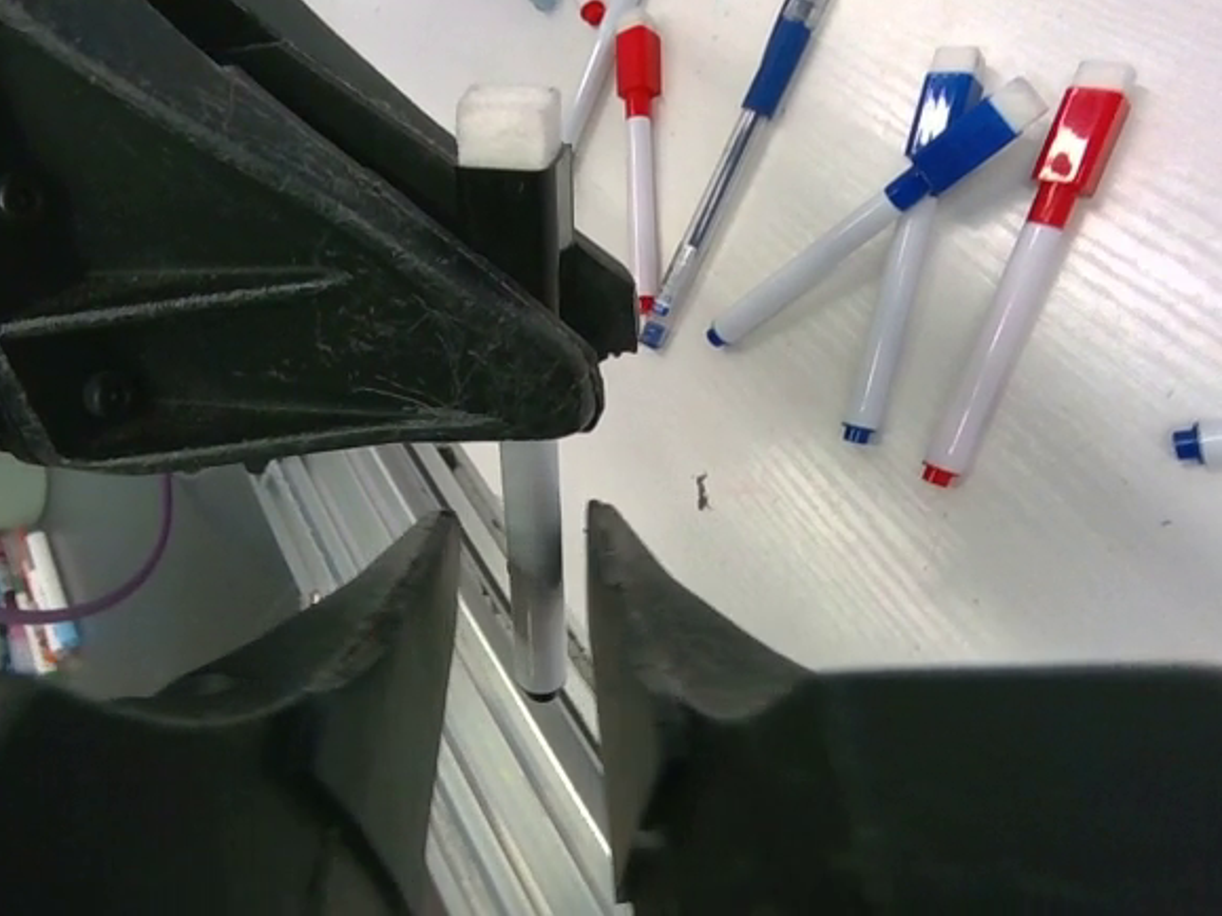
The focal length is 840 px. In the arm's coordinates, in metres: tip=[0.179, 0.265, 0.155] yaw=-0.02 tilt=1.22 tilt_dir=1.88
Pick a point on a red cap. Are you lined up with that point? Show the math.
Red cap: pixel (638, 41)
Where the gripper would land, going straight down: (521, 523)
Error right in the picture ~ -0.046 m (measured parallel to the ground, though from here the point appears right of the landing spot)
Error up in the picture ~ 0.180 m
Picture right, in the arm's axes = (cos(yaw), sin(yaw)) = (cos(-0.02), sin(-0.02)) = (1.000, -0.020)
Picture up, in the arm's axes = (-sin(yaw), cos(yaw)) = (0.020, 1.000)
Move = error right * picture right + error up * picture up = -0.046 * (1.000, -0.020) + 0.180 * (0.020, 1.000) = (-0.042, 0.181) m
Target = tip + move = (0.179, 0.265) + (-0.042, 0.181) = (0.137, 0.446) m
Length of the move = sqrt((-0.042)**2 + 0.181**2) = 0.186 m
Lined up (within 0.02 m)? 0.186 >= 0.02, so no
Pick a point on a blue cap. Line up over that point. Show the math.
Blue cap: pixel (1187, 442)
Where the gripper would land, going straight down: (521, 523)
Error right in the picture ~ 0.088 m
Error up in the picture ~ 0.019 m
Picture right, in the arm's axes = (cos(yaw), sin(yaw)) = (cos(-0.02), sin(-0.02)) = (1.000, -0.020)
Picture up, in the arm's axes = (-sin(yaw), cos(yaw)) = (0.020, 1.000)
Move = error right * picture right + error up * picture up = 0.088 * (1.000, -0.020) + 0.019 * (0.020, 1.000) = (0.088, 0.017) m
Target = tip + move = (0.179, 0.265) + (0.088, 0.017) = (0.267, 0.282) m
Length of the move = sqrt(0.088**2 + 0.017**2) = 0.090 m
Lined up already (within 0.02 m)? 0.090 >= 0.02, so no
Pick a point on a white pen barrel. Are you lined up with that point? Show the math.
White pen barrel: pixel (1037, 260)
Where the gripper would land, going straight down: (521, 523)
Error right in the picture ~ 0.065 m
Error up in the picture ~ 0.068 m
Picture right, in the arm's axes = (cos(yaw), sin(yaw)) = (cos(-0.02), sin(-0.02)) = (1.000, -0.020)
Picture up, in the arm's axes = (-sin(yaw), cos(yaw)) = (0.020, 1.000)
Move = error right * picture right + error up * picture up = 0.065 * (1.000, -0.020) + 0.068 * (0.020, 1.000) = (0.066, 0.067) m
Target = tip + move = (0.179, 0.265) + (0.066, 0.067) = (0.245, 0.332) m
Length of the move = sqrt(0.066**2 + 0.067**2) = 0.094 m
Lined up (within 0.02 m)? 0.094 >= 0.02, so no
